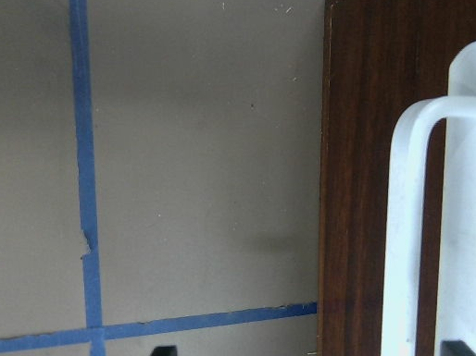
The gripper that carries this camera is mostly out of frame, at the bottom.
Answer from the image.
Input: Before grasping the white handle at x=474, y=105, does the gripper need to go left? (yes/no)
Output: no
